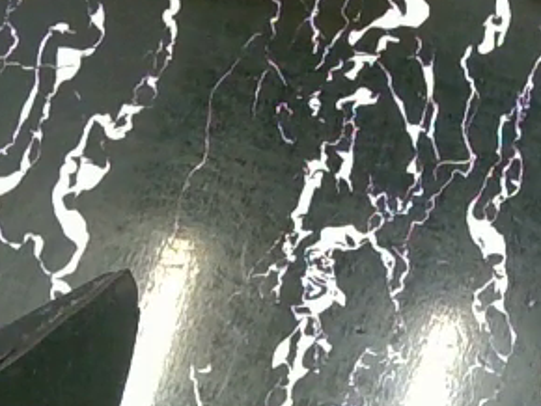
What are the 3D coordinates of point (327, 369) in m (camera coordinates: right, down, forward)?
(0.031, 0.089, 0.387)

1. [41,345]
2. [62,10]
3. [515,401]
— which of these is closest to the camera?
[41,345]

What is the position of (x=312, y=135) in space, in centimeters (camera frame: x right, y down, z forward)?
(2.4, -3.7, 39.9)

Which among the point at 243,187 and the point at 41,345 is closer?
the point at 41,345

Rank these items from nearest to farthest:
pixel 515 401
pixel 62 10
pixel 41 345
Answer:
pixel 41 345, pixel 515 401, pixel 62 10

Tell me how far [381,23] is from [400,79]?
3.4 centimetres

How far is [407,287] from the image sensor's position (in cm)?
38.9

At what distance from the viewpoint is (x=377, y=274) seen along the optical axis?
1.281 feet

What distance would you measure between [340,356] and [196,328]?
0.253 ft

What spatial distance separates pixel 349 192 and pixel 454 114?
73 millimetres

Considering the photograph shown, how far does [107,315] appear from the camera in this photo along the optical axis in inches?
5.32

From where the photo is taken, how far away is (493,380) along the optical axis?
1.255ft

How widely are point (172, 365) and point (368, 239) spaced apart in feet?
0.402

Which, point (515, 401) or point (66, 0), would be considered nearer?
point (515, 401)

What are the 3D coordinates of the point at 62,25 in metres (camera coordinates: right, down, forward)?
(-0.111, -0.097, 0.409)

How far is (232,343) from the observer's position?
0.390 meters

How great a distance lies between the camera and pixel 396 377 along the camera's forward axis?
0.385 metres

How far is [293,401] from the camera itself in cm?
38.6

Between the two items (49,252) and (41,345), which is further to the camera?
(49,252)

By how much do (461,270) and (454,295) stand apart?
1.4cm

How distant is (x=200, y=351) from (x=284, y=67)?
0.159 metres

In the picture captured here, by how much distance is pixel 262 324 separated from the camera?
15.37 inches

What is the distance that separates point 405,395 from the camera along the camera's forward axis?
384 mm
